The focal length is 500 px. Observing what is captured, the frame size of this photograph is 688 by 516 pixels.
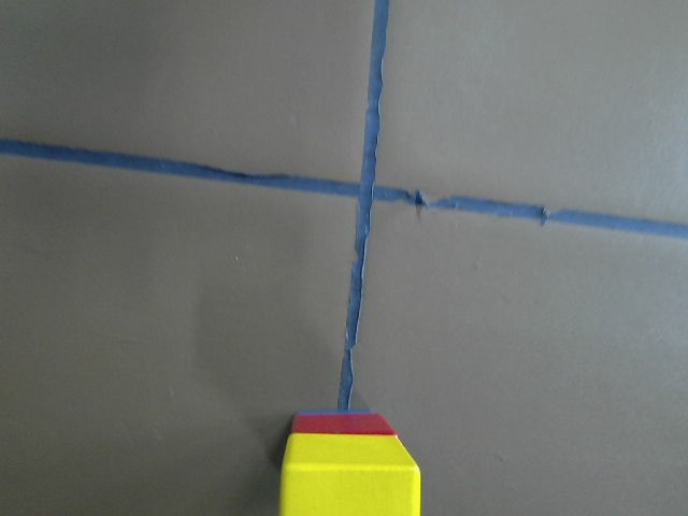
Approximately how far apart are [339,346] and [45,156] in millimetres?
225

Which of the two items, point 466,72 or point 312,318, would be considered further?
point 466,72

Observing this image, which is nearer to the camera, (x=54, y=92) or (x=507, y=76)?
(x=54, y=92)

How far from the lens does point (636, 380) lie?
0.343 meters

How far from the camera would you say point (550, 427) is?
0.334 meters

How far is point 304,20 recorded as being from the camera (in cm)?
34.6

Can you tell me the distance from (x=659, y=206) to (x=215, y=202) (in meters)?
0.312

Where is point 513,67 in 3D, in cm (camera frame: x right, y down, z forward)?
(12.1, -13.9, 35.8)

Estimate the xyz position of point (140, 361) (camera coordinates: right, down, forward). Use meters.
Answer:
(-0.128, 0.063, 0.314)

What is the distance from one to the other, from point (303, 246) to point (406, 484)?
16.6 cm

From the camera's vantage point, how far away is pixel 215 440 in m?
0.313

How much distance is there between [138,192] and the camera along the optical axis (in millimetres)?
324

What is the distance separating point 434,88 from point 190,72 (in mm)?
167

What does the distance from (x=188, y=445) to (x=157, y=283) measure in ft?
0.340

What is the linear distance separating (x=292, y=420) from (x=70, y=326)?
0.151 meters

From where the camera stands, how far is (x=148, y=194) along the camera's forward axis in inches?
12.77

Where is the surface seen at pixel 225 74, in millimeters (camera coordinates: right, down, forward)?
(-80, -126, 337)

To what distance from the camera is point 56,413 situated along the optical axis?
12.04 inches

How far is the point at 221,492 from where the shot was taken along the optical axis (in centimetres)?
31.1

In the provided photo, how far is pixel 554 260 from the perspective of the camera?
34.6 cm

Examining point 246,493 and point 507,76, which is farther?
point 507,76
